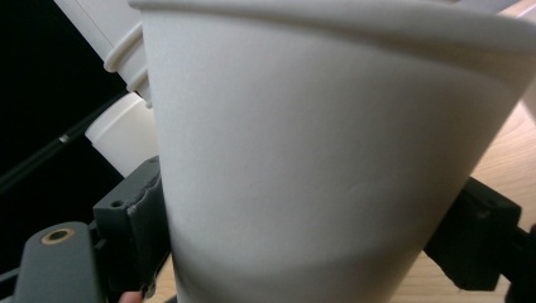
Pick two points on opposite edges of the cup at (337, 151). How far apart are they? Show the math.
Real size ≈ 7.2 cm
Edges: (159, 151), (484, 151)
Size in the image = 484 − 159 = 325 px
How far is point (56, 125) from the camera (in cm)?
101.0
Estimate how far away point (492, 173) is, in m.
0.235
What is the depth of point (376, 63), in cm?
4.3
